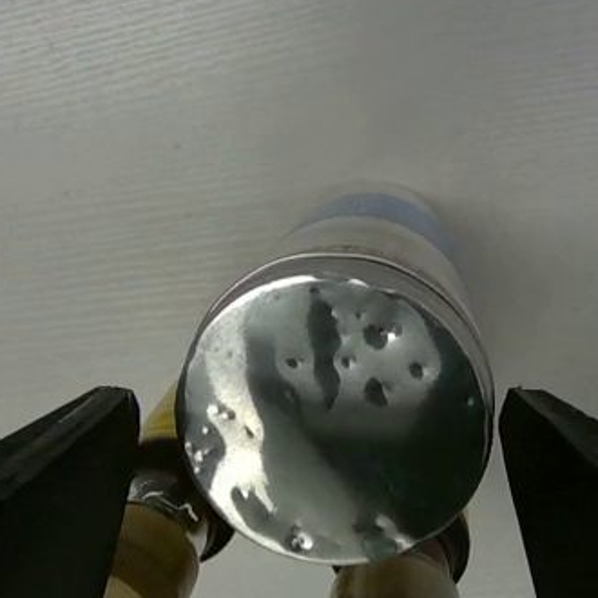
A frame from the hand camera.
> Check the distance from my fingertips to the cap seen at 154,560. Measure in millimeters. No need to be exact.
45
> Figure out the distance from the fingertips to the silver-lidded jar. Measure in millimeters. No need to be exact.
26
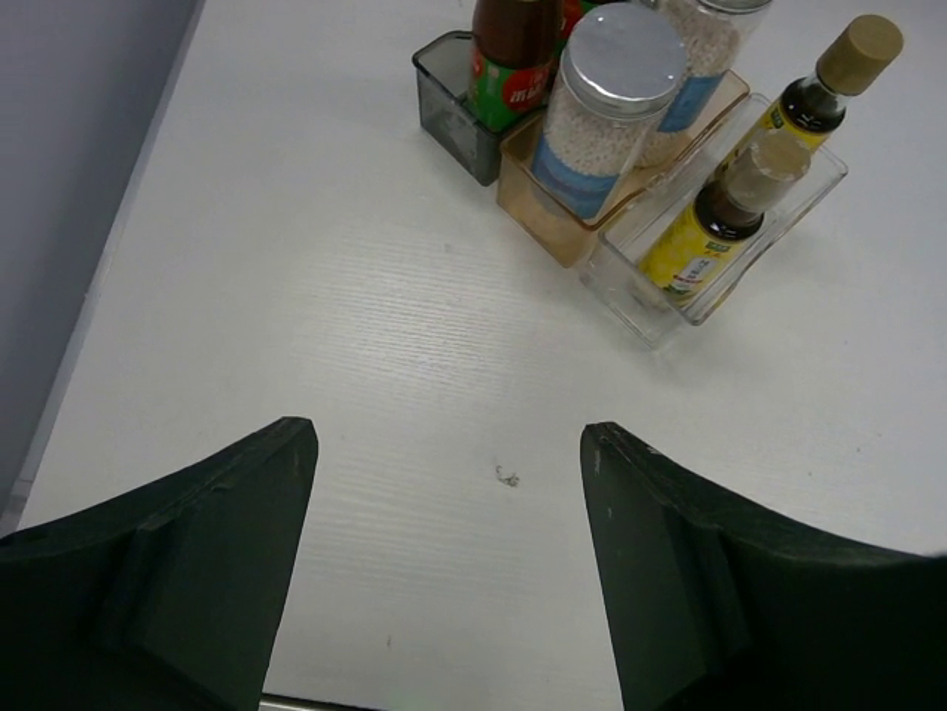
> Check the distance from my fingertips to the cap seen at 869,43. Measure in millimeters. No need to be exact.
290
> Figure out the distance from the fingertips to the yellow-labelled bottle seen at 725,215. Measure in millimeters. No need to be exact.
210
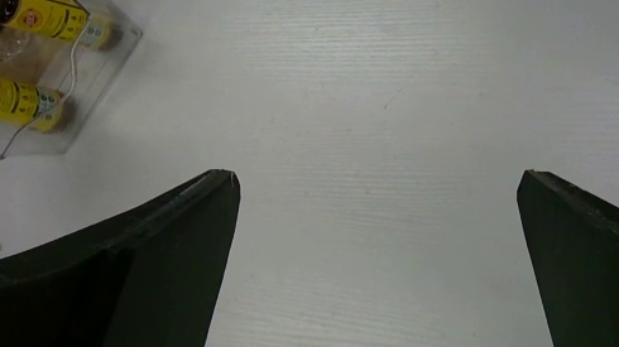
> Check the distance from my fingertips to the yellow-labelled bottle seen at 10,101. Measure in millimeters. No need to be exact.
420
